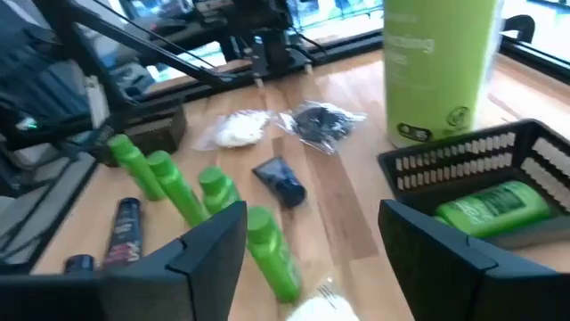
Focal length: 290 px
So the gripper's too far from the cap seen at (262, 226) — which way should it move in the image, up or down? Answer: down
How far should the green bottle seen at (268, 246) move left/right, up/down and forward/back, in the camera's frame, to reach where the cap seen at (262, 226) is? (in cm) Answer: left: 0.4; up: 1.6; back: 0.8
